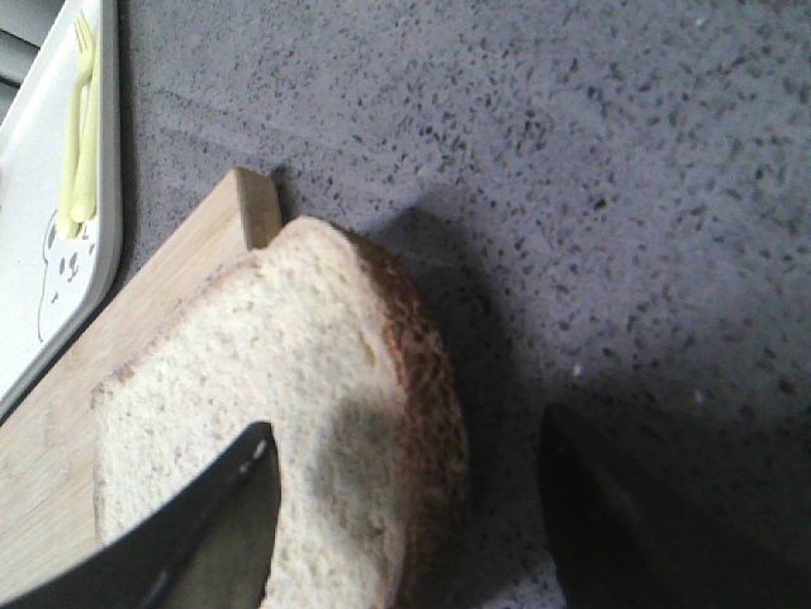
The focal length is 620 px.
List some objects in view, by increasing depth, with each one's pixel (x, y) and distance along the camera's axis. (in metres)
1. bread slice: [318, 334]; 0.143 m
2. wooden cutting board: [48, 444]; 0.295 m
3. yellow plastic fork: [66, 227]; 0.369 m
4. white tray: [48, 286]; 0.392 m

